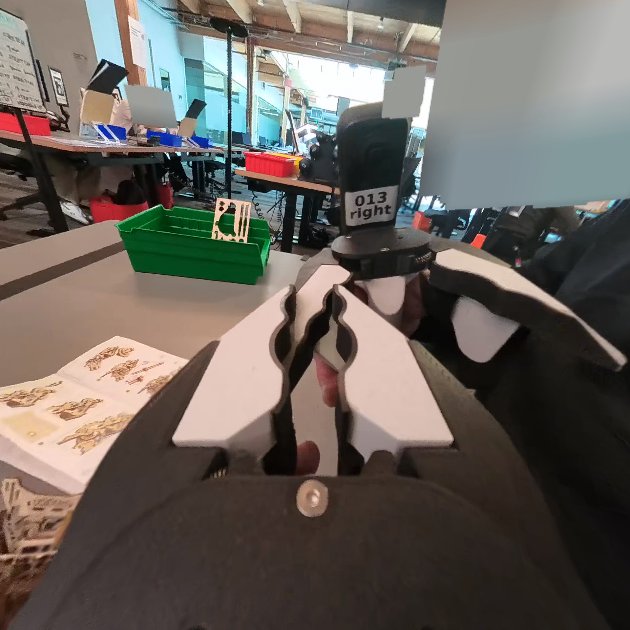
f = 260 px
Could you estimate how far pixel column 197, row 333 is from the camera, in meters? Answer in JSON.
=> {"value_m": 0.44}
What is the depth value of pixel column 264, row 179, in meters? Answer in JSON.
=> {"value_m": 1.70}
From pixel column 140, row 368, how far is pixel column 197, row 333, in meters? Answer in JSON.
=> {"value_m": 0.10}
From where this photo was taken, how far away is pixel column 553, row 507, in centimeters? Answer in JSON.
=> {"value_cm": 20}
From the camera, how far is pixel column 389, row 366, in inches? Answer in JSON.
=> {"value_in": 3}
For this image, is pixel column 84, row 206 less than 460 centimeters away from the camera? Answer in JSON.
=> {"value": true}
